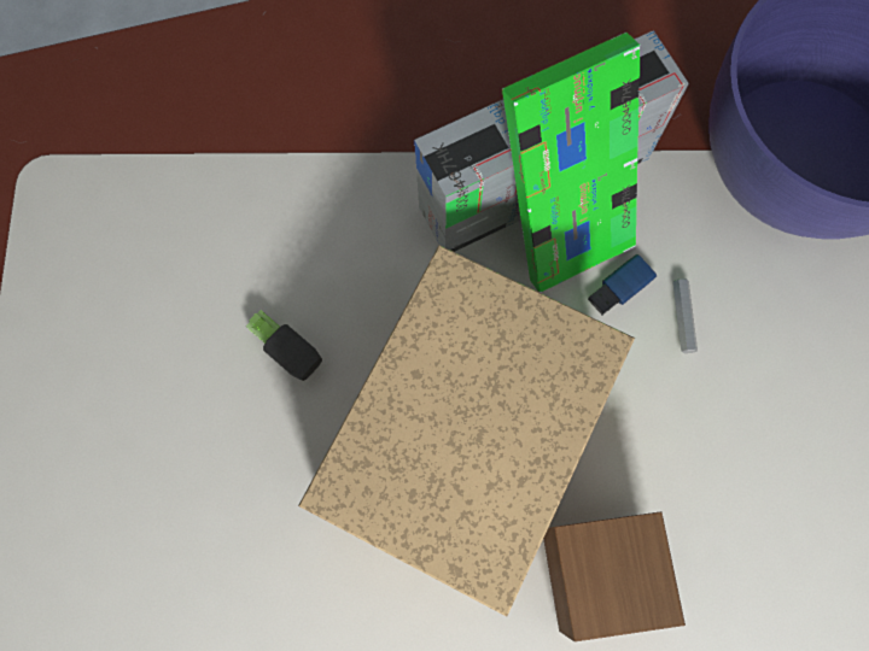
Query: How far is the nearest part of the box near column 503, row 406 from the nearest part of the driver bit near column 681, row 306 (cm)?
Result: 4 centimetres
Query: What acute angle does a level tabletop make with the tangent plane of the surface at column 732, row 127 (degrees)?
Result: 88 degrees
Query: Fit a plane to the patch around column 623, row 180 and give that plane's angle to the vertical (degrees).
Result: 23 degrees
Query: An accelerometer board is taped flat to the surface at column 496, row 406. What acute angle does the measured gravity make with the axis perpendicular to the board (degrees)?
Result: 0 degrees
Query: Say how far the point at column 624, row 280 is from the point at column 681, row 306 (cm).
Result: 3 centimetres
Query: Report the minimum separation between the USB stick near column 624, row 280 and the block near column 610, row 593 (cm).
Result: 10 centimetres
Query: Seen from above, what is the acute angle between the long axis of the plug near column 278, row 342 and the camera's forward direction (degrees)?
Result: 48 degrees
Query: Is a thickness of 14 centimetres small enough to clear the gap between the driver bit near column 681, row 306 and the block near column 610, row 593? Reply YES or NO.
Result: NO
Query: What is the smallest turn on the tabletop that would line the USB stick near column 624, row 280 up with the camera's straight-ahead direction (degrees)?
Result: 53 degrees
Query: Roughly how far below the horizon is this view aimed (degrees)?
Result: 75 degrees
